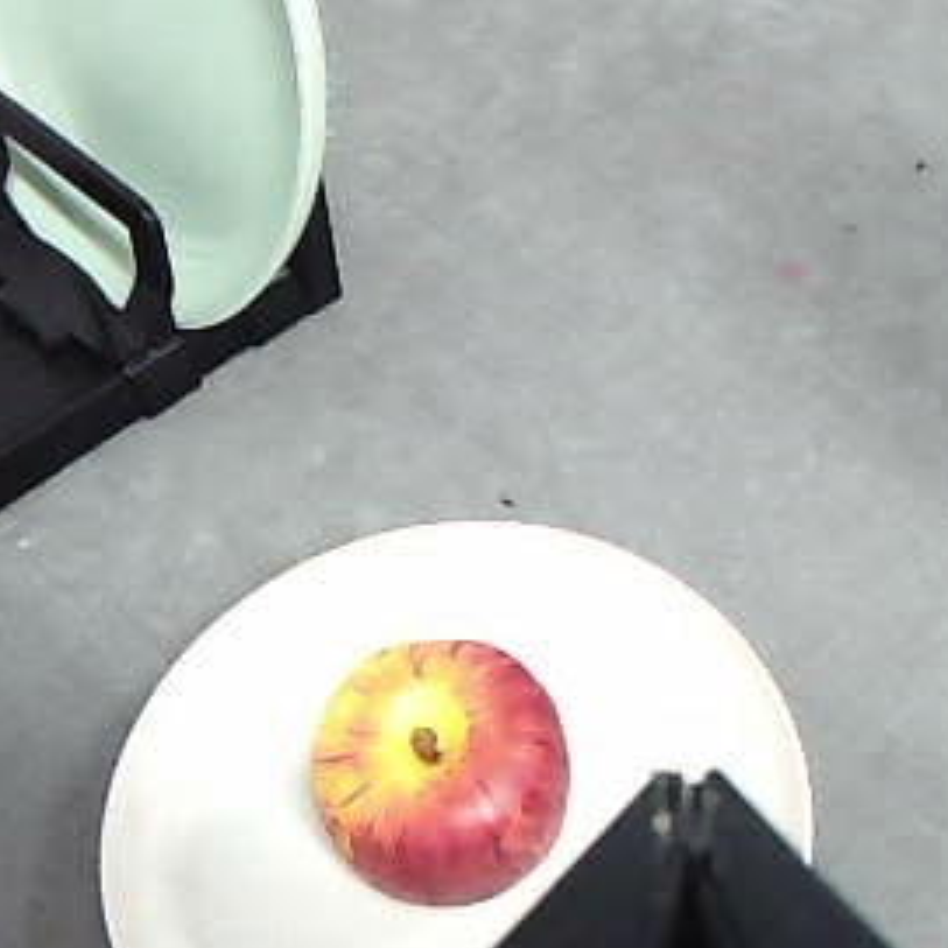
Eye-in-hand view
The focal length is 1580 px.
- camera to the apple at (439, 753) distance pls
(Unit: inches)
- It's roughly 18.2 in from the lens.
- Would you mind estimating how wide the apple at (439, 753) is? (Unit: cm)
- Around 7.6 cm, I'd say.
